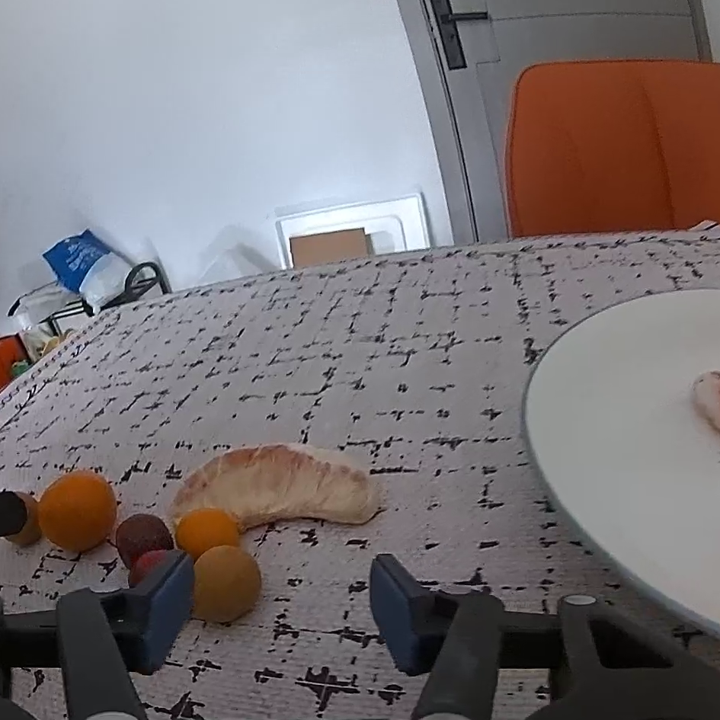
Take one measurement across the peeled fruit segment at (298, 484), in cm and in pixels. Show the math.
Physical span: about 8.3 cm
Opposite edges: (177, 491), (372, 481)
Span in pixels = sqrt((372 - 177)^2 + (491 - 481)^2) = 195 px
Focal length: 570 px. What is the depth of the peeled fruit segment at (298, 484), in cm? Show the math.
Distance = focal length * physical span / span in pixels = 570 * 8.3 / 195 = 24.3 cm
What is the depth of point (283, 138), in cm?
154.3
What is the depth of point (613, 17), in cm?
102.0
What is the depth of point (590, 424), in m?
0.189
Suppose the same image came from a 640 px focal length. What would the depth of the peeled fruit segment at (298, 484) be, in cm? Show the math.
Distance = focal length * physical span / span in pixels = 640 * 8.3 / 195 = 27.2 cm
